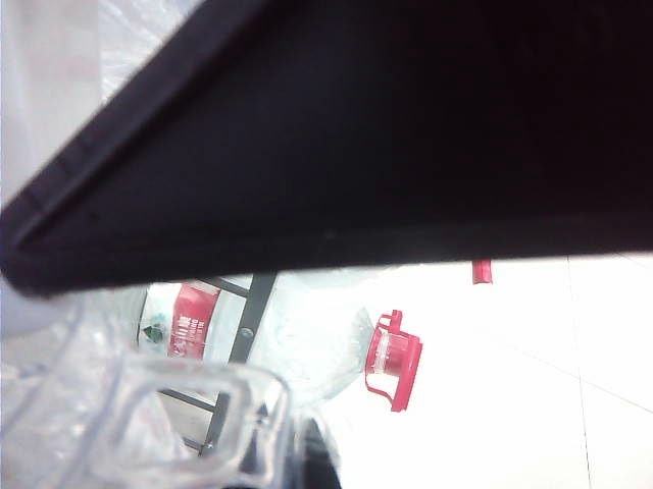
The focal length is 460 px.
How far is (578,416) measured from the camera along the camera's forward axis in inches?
40.82

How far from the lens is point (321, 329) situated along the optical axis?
0.632 meters

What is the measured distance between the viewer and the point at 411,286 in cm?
115.3

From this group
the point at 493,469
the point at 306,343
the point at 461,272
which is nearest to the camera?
the point at 306,343

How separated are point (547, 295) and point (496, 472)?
0.565m

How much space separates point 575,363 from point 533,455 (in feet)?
1.025

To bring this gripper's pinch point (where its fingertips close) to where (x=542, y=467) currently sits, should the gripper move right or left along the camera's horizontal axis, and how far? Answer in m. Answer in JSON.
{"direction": "right", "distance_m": 0.421}

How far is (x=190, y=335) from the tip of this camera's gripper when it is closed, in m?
0.583

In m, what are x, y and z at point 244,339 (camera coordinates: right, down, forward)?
(-0.092, 0.096, 0.470)

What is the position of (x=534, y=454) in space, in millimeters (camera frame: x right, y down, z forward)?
(401, 422, 938)

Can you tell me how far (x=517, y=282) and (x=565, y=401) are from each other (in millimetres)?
341

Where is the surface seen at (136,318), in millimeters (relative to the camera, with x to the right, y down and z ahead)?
(-276, 101, 645)

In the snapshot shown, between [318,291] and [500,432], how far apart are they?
0.569 metres

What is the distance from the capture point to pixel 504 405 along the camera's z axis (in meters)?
0.995

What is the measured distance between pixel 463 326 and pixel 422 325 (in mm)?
112

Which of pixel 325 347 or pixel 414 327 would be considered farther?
pixel 414 327

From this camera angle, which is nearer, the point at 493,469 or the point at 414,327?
the point at 493,469

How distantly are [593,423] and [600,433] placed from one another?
24mm

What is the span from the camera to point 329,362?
24.93 inches

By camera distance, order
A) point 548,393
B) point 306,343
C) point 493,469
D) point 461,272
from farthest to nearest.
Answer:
point 461,272 > point 548,393 > point 493,469 > point 306,343

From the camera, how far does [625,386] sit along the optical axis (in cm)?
114.1

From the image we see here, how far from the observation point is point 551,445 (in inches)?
37.97

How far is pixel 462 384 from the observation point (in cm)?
100.1

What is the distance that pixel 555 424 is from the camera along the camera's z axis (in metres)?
1.003

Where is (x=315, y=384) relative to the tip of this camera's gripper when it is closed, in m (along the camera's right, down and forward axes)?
(-0.017, 0.149, 0.529)
